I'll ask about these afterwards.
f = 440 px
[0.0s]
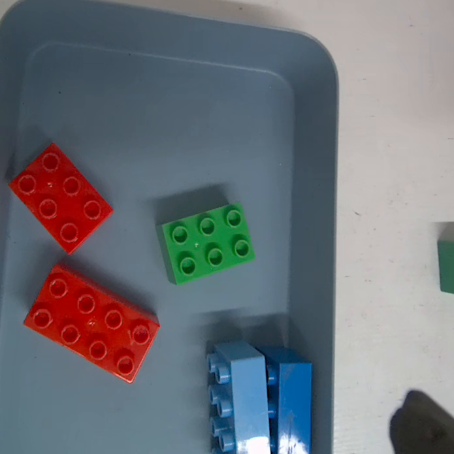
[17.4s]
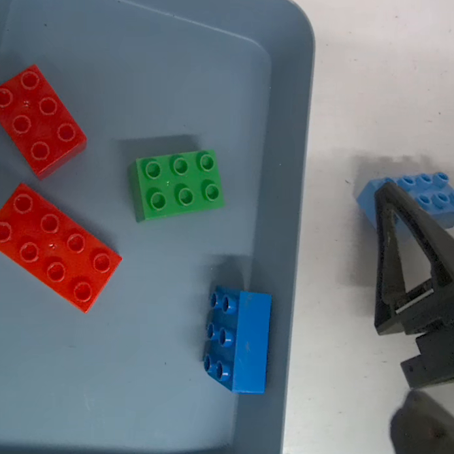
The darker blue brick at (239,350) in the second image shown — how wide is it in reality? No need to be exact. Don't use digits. Three centimetres
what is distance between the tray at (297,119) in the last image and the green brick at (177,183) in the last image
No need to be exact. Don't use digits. Nine centimetres
